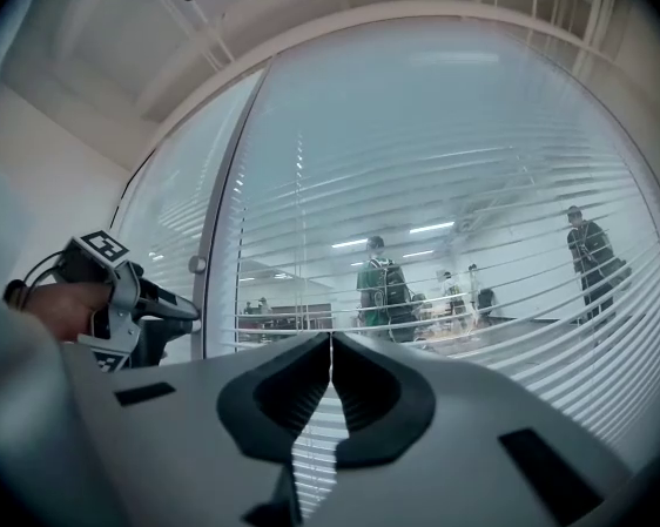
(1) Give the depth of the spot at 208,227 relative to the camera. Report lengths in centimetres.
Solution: Roughly 28.0 cm from the viewpoint.
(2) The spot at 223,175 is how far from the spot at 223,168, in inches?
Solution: It comes to 0.9 in.
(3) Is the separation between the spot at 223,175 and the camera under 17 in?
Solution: Yes
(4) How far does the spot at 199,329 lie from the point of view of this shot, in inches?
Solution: 9.1 in, roughly.
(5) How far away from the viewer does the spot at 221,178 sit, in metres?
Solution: Roughly 0.302 m from the viewpoint.
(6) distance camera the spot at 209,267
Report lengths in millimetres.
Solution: About 263 mm from the camera.
